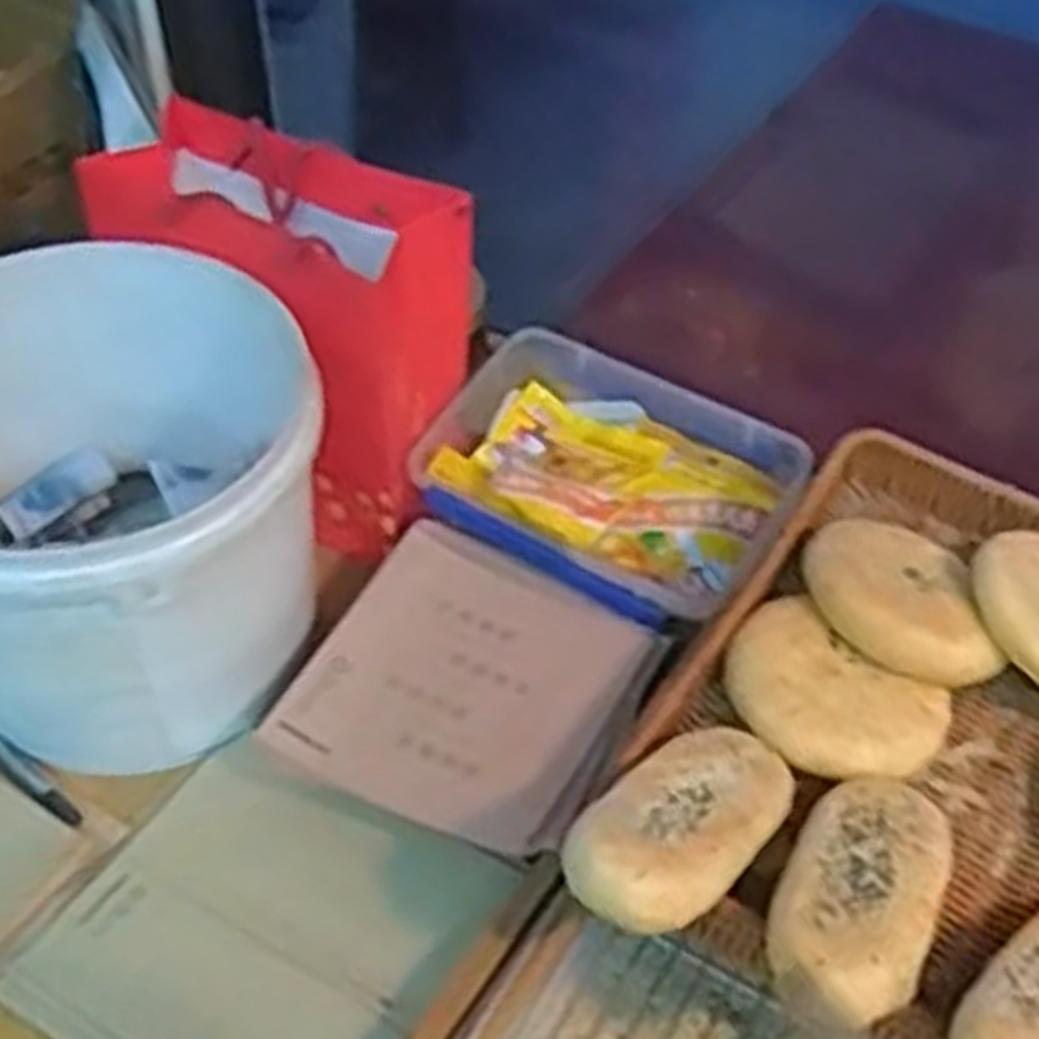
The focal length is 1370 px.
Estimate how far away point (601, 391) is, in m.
0.784
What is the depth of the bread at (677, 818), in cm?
58.1
